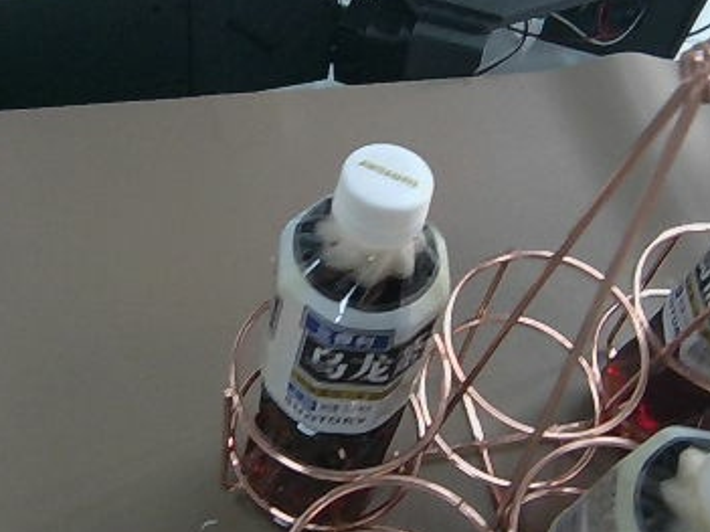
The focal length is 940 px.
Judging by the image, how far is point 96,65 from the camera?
0.637 m

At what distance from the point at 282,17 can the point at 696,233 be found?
319 mm

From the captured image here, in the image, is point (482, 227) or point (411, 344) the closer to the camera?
point (411, 344)

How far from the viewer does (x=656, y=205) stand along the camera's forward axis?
56.5cm

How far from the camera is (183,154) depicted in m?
0.550

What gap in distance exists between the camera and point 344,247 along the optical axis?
326mm

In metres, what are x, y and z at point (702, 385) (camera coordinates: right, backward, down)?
(0.161, -0.441, 0.055)

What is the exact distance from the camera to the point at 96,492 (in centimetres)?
45.1

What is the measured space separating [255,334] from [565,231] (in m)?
0.191

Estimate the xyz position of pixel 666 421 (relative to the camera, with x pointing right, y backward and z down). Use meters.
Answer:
(0.153, -0.467, 0.076)

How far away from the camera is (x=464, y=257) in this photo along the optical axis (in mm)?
536

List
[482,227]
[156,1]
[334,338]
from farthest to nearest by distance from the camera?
[156,1]
[482,227]
[334,338]

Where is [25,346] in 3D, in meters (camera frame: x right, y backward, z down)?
(-0.170, -0.483, 0.042)

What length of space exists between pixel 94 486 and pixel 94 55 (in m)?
0.310

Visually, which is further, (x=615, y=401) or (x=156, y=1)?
(x=156, y=1)

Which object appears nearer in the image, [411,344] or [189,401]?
[411,344]

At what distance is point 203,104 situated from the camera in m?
0.570

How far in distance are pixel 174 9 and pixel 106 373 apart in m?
0.270

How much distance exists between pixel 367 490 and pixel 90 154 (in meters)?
0.256

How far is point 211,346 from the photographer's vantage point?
0.493 m

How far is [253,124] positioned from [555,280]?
20.0 centimetres

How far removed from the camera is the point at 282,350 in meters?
0.357

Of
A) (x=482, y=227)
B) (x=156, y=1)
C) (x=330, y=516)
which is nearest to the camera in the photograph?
(x=330, y=516)
